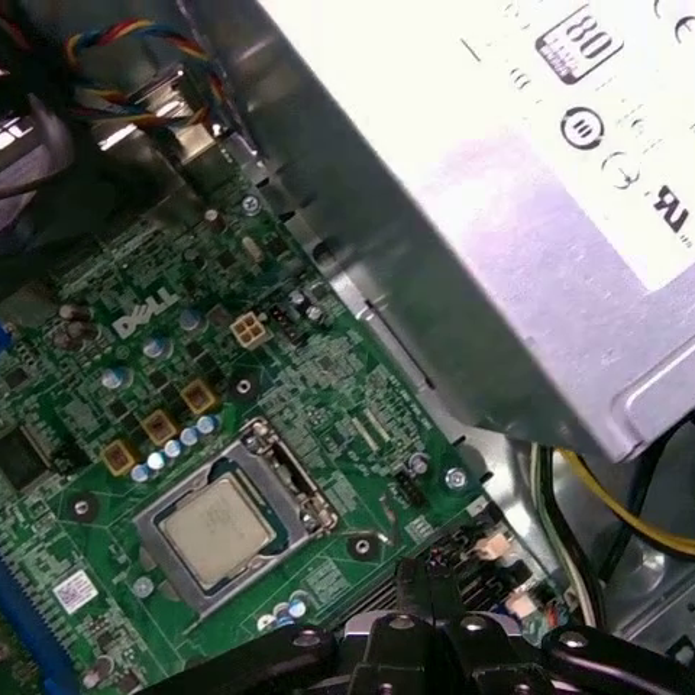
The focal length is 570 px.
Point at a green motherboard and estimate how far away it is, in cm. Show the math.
Location: (194, 459)
Opposite edges: (16, 577), (363, 328)
Size in the image = sqrt((363 - 16)**2 + (577 - 328)**2) = 427 px
Real size ~ 16.0 cm
Depth = focal length * real size / size in the image = 570 * 16.0 / 427 = 21.4 cm
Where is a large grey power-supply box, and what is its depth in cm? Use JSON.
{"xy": [587, 201], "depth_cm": 8.2}
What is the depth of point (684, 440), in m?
0.232
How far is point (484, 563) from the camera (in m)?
0.203
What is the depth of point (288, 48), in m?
0.085
